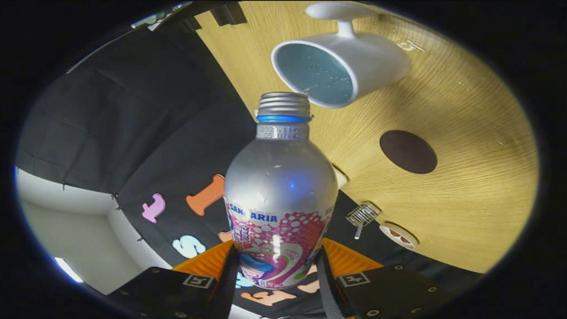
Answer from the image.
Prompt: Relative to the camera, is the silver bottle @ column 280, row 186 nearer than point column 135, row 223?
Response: Yep

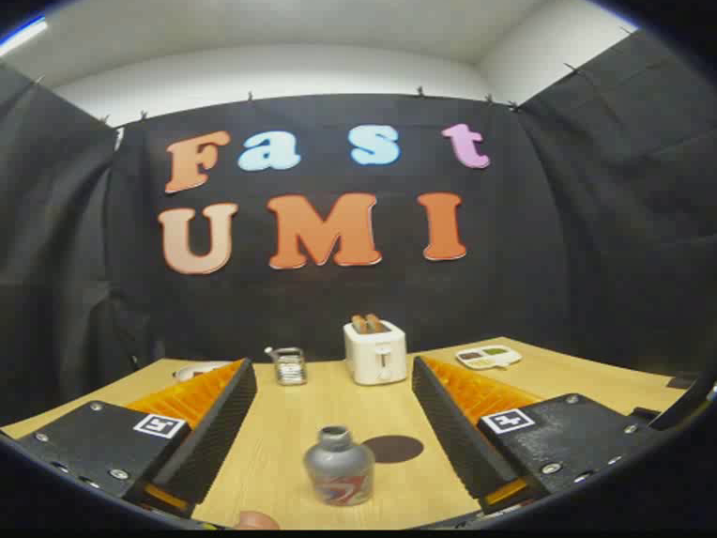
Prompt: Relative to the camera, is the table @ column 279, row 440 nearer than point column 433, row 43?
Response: Yep

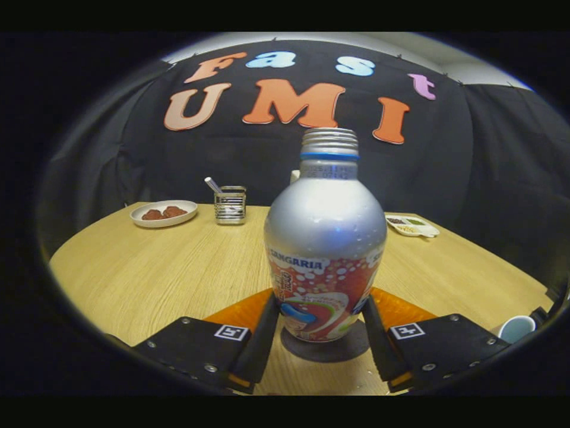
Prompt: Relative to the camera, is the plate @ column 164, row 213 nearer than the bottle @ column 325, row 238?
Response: Nope

